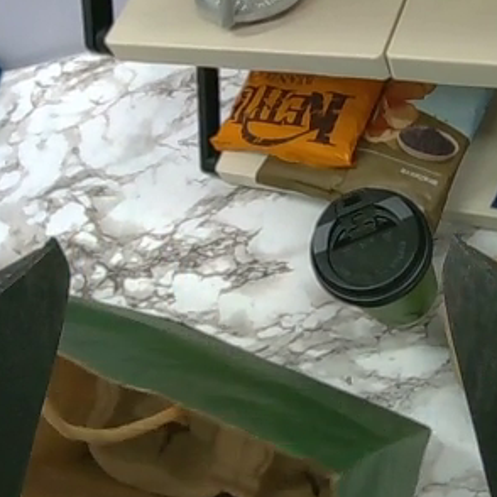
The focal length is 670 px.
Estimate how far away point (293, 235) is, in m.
0.640
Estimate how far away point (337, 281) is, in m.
0.469
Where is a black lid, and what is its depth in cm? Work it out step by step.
Position in the image: (371, 251)
Edges: (311, 247), (431, 247)
Apparent size = 431 − 311 = 120 px
Real size ≈ 8.6 cm
Distance from the camera = focal length × real size / apparent size = 670 × 8.6 / 120 = 48.0 cm
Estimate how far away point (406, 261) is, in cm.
45.7
